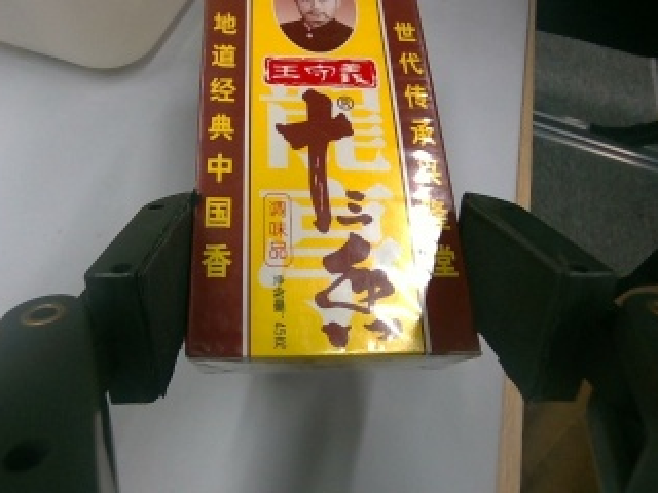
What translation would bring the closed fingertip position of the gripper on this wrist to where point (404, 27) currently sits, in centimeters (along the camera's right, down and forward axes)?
(2.1, -5.0, 0.5)

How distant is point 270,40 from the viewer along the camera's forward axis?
0.344ft

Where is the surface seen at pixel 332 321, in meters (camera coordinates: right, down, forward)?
(0.000, 0.014, 0.082)

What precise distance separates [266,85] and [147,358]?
0.063 metres

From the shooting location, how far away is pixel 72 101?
0.566 feet

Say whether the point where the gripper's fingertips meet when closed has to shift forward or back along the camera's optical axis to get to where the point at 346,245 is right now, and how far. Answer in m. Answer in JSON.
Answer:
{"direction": "back", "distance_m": 0.020}

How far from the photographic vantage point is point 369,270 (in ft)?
0.284

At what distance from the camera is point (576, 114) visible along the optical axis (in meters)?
1.321

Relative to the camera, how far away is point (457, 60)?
220 millimetres

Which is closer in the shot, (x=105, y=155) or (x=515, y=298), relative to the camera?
(x=515, y=298)

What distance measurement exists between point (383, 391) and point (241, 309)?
0.239ft

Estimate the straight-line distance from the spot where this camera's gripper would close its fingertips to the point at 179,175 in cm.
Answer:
8.0

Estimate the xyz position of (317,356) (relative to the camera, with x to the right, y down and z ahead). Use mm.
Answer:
(-2, 20, 80)

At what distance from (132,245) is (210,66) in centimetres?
4.9

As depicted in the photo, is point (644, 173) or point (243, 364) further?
point (644, 173)

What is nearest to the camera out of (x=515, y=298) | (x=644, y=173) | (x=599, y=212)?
(x=515, y=298)

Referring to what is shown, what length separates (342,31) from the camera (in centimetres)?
10.9

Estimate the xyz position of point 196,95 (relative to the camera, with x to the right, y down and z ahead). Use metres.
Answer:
(-0.056, -0.063, 0.184)

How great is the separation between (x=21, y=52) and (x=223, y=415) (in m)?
0.175

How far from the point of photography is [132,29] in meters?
0.175

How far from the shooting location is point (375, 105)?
0.101 metres

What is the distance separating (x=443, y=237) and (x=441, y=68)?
151 millimetres

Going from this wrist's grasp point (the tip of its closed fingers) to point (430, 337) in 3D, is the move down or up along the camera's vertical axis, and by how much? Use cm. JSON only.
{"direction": "down", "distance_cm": 2.1}

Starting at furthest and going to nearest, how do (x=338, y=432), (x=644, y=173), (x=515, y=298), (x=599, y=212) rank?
(x=644, y=173) → (x=599, y=212) → (x=338, y=432) → (x=515, y=298)

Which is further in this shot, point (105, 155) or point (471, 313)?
point (105, 155)

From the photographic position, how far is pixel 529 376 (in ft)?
0.253
